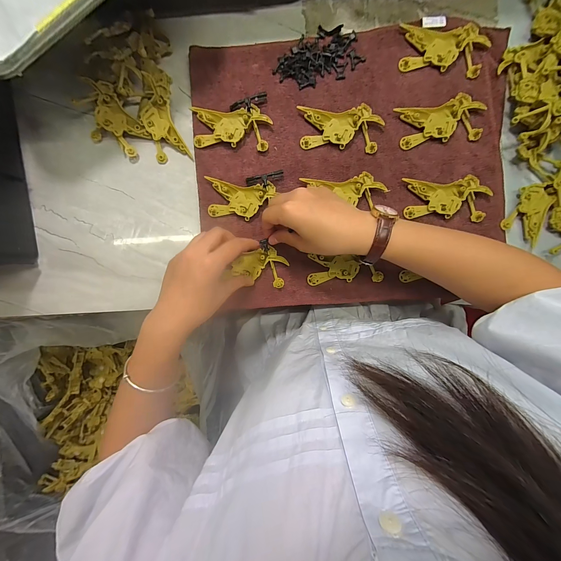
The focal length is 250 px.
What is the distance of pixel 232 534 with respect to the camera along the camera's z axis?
6.11 inches

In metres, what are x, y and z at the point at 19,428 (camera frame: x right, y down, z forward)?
(-0.529, 0.299, 0.504)

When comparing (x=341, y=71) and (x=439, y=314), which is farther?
(x=439, y=314)

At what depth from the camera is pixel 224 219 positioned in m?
0.333

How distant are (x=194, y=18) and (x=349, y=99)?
225mm

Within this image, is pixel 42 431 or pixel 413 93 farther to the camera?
pixel 42 431

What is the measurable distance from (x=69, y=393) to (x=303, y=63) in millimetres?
752

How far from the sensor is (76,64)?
12.64 inches

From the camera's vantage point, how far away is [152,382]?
267 mm

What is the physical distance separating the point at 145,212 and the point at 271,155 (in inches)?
7.43

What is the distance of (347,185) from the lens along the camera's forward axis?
12.52 inches

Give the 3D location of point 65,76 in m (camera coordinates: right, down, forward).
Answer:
(-0.282, -0.267, 0.326)

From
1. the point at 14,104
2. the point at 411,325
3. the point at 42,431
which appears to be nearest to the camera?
the point at 411,325

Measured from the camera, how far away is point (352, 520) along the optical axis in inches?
5.61

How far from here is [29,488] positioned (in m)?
0.507

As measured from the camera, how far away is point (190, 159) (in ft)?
1.097

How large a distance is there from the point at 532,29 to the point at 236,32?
362 mm

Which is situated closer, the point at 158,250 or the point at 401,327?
the point at 401,327

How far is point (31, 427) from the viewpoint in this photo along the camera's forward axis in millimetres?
522

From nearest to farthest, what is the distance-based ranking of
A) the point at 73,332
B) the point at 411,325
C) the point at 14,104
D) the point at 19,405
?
the point at 411,325 → the point at 14,104 → the point at 73,332 → the point at 19,405

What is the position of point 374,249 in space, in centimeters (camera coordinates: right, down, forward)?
(9.2, -3.0, 24.4)

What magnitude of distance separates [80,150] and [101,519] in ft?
1.365

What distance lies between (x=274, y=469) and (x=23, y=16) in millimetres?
462
